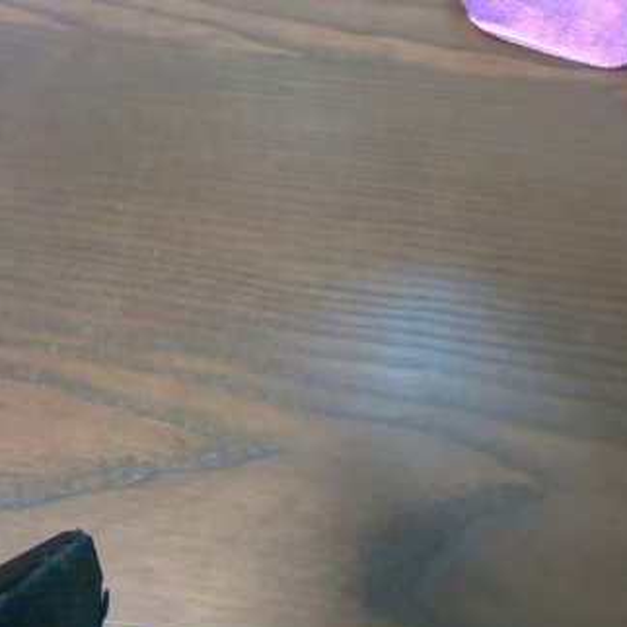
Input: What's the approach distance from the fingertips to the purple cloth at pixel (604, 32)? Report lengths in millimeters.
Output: About 238 millimeters
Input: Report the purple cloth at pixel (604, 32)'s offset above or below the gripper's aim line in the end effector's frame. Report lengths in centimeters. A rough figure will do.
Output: Up 8 centimeters
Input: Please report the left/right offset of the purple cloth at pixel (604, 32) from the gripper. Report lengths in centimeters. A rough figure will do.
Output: Right 9 centimeters
